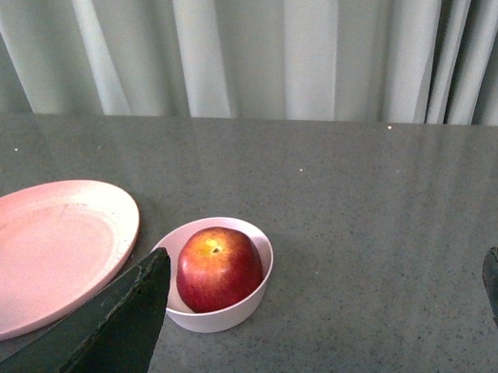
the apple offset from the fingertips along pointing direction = 171 mm.
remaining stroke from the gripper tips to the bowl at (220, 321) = 152 mm.
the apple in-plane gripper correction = 75 mm left / 174 mm down.
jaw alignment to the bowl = 76 mm left / 215 mm down.
